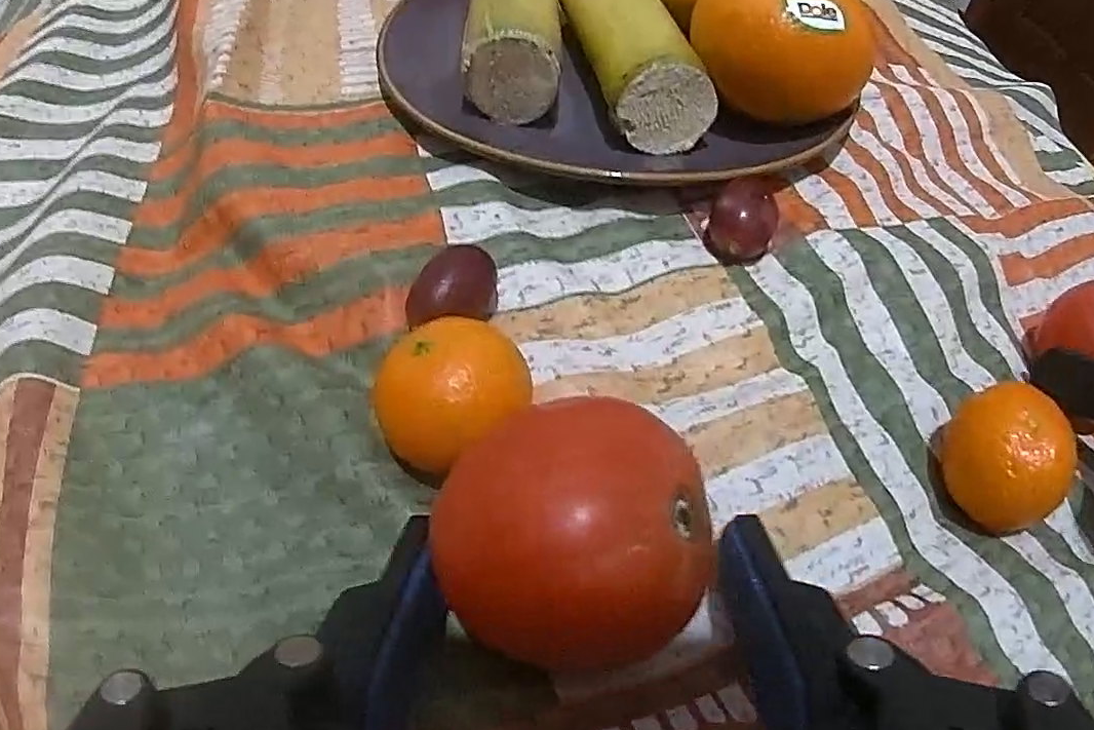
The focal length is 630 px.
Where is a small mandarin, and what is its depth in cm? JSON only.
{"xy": [451, 391], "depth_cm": 12.2}
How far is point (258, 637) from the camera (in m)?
0.107
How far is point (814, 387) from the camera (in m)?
0.155
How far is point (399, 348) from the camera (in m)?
0.129
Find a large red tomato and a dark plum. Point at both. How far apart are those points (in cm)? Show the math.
Large red tomato: at (572, 535), depth ≈ 8.7 cm
Dark plum: at (451, 283), depth ≈ 14.7 cm
Difference in the image plane ≈ 5.3 cm
Depth difference = 14.7 − 8.7 = 6.0 cm
Distance = √(difference in the image plane² + depth difference²) = √(5.3² + 6.0²) = 8.0 cm
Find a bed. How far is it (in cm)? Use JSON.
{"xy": [104, 283], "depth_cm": 15.4}
